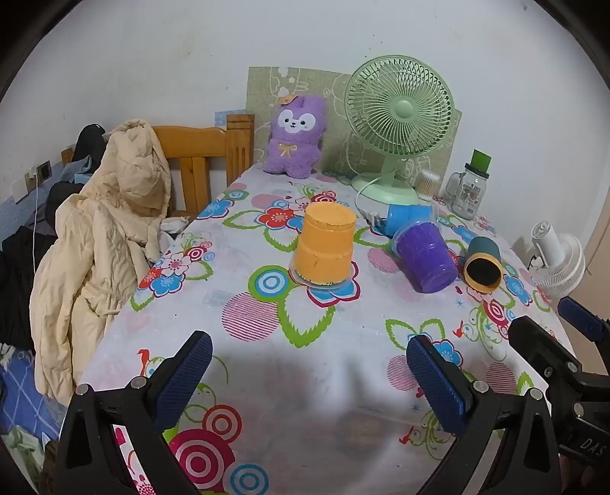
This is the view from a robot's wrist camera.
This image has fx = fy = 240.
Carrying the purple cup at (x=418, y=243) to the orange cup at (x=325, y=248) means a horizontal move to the left in the frame.
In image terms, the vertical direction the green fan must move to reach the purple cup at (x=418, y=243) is down.
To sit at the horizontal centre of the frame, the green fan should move left.
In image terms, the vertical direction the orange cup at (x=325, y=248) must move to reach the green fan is up.
